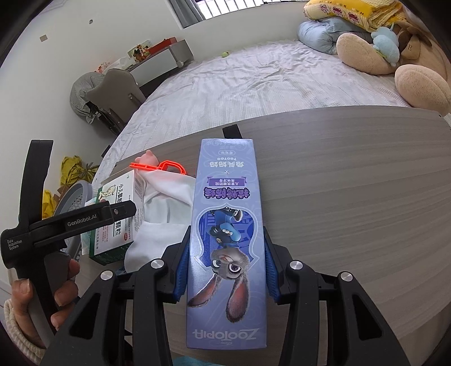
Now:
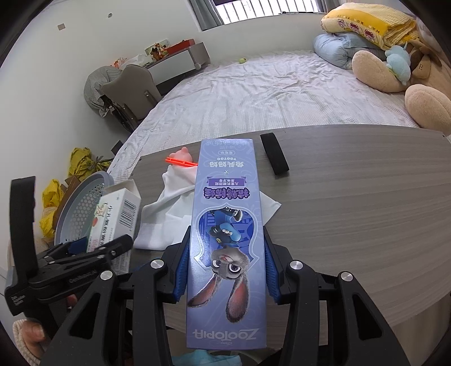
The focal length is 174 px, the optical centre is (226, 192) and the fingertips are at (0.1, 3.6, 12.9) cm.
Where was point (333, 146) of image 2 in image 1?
[315, 133]
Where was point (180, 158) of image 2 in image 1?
[144, 163]
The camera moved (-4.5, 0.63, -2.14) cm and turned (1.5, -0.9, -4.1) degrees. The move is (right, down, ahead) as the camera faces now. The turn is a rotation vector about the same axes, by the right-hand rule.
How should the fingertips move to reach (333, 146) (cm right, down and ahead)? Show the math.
In image 1: (315, 133)
Lens distortion: too large to triangulate
Estimated depth ≈ 22.0 cm
Right of the camera ≈ 16.1 cm
Down from the camera ≈ -6.9 cm
Offset = (right, down, depth) - fingertips = (16.1, -6.9, 22.0) - (0.1, 3.6, 12.9) = (16.0, -10.5, 9.1) cm
Between the fingers? no
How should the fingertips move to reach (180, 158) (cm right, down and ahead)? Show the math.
In image 1: (144, 163)
Lens distortion: too large to triangulate
Estimated depth ≈ 27.3 cm
Right of the camera ≈ -7.4 cm
Down from the camera ≈ -5.4 cm
Offset = (right, down, depth) - fingertips = (-7.4, -5.4, 27.3) - (0.1, 3.6, 12.9) = (-7.5, -9.0, 14.4) cm
Between the fingers? no
